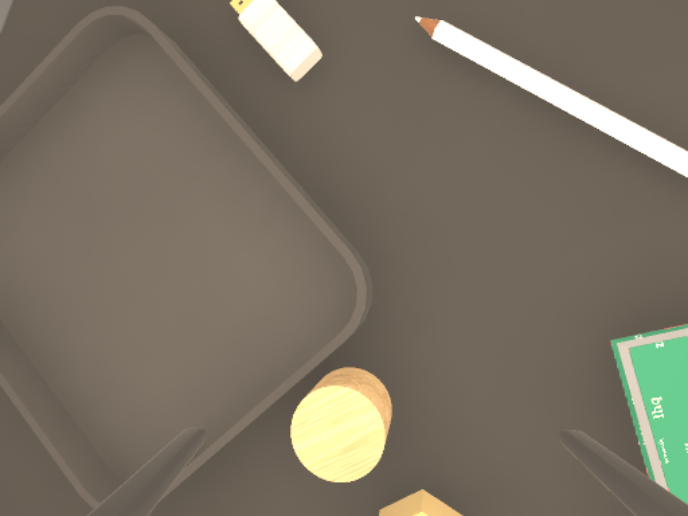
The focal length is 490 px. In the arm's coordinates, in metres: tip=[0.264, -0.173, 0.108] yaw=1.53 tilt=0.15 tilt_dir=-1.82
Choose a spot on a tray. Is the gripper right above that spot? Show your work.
Tray: pixel (153, 258)
Spot straight below the gripper: (396, 378)
Error right in the picture ~ -0.119 m
Error up in the picture ~ 0.056 m
Picture right, in the arm's axes = (cos(yaw), sin(yaw)) = (cos(1.53), sin(1.53)) = (0.041, 0.999)
Picture up, in the arm's axes = (-sin(yaw), cos(yaw)) = (-0.999, 0.041)
Move = error right * picture right + error up * picture up = -0.119 * (0.041, 0.999) + 0.056 * (-0.999, 0.041) = (-0.061, -0.117) m
New position = tip + move = (0.264, -0.173) + (-0.061, -0.117) = (0.203, -0.290) m
Length of the move = sqrt((-0.061)**2 + (-0.117)**2) = 0.132 m
Lined up (within 0.02 m)? 0.132 >= 0.02, so no
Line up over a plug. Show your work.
Plug: pixel (278, 35)
Spot straight below the gripper: (396, 378)
Error right in the picture ~ -0.051 m
Error up in the picture ~ 0.157 m
Picture right, in the arm's axes = (cos(yaw), sin(yaw)) = (cos(1.53), sin(1.53)) = (0.041, 0.999)
Picture up, in the arm's axes = (-sin(yaw), cos(yaw)) = (-0.999, 0.041)
Move = error right * picture right + error up * picture up = -0.051 * (0.041, 0.999) + 0.157 * (-0.999, 0.041) = (-0.159, -0.045) m
New position = tip + move = (0.264, -0.173) + (-0.159, -0.045) = (0.105, -0.218) m
Length of the move = sqrt((-0.159)**2 + (-0.045)**2) = 0.165 m
Lined up before moving (within 0.02 m)? 0.165 >= 0.02, so no
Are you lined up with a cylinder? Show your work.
Cylinder: pixel (341, 425)
Spot straight below the gripper: (396, 378)
Error right in the picture ~ -0.020 m
Error up in the picture ~ -0.011 m
Picture right, in the arm's axes = (cos(yaw), sin(yaw)) = (cos(1.53), sin(1.53)) = (0.041, 0.999)
Picture up, in the arm's axes = (-sin(yaw), cos(yaw)) = (-0.999, 0.041)
Move = error right * picture right + error up * picture up = -0.020 * (0.041, 0.999) + (-0.011) * (-0.999, 0.041) = (0.010, -0.020) m
New position = tip + move = (0.264, -0.173) + (0.010, -0.020) = (0.274, -0.193) m
Length of the move = sqrt(0.010**2 + (-0.020)**2) = 0.022 m
Lined up (within 0.02 m)? 0.022 >= 0.02, so no
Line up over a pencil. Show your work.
Pencil: pixel (558, 94)
Spot straight below the gripper: (396, 378)
Error right in the picture ~ 0.069 m
Error up in the picture ~ 0.123 m
Picture right, in the arm's axes = (cos(yaw), sin(yaw)) = (cos(1.53), sin(1.53)) = (0.041, 0.999)
Picture up, in the arm's axes = (-sin(yaw), cos(yaw)) = (-0.999, 0.041)
Move = error right * picture right + error up * picture up = 0.069 * (0.041, 0.999) + 0.123 * (-0.999, 0.041) = (-0.120, 0.074) m
New position = tip + move = (0.264, -0.173) + (-0.120, 0.074) = (0.144, -0.099) m
Length of the move = sqrt((-0.120)**2 + 0.074**2) = 0.141 m
Lined up before moving (within 0.02 m)? 0.141 >= 0.02, so no
